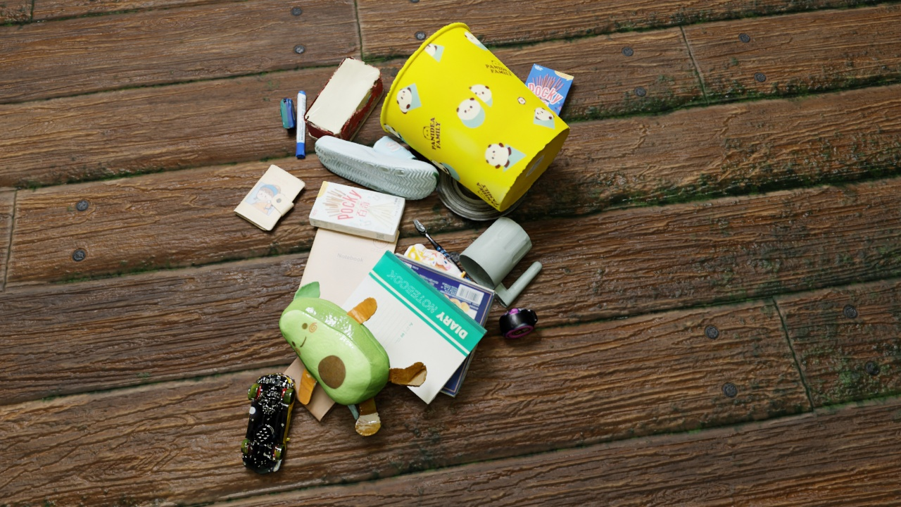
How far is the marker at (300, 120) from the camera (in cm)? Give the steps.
Edge pixels: (301, 90), (300, 158)
Physical size across the view ~ 13.2 cm
Size in the image = sqrt((301 - 300)**2 + (158 - 90)**2) = 68 px
Focal length ~ 650 px
Depth = focal length * physical size / size in the image = 650 * 13.2 / 68 = 126.2 cm
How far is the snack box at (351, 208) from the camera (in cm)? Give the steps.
Edge pixels: (314, 202), (400, 221)
Physical size across the view ~ 15.9 cm
Size in the image = sqrt((400 - 314)**2 + (221 - 202)**2) = 88 px
Depth = focal length * physical size / size in the image = 650 * 15.9 / 88 = 117.4 cm
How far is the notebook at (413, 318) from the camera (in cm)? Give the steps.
Edge pixels: (357, 285), (457, 368)
Physical size across the view ~ 20.7 cm
Size in the image = sqrt((457 - 357)**2 + (368 - 285)**2) = 130 px
Depth = focal length * physical size / size in the image = 650 * 20.7 / 130 = 103.5 cm
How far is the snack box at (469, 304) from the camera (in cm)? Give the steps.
Edge pixels: (406, 257), (452, 397)
Physical size across the view ~ 24.2 cm
Size in the image = sqrt((452 - 406)**2 + (397 - 257)**2) = 147 px
Depth = focal length * physical size / size in the image = 650 * 24.2 / 147 = 107.0 cm
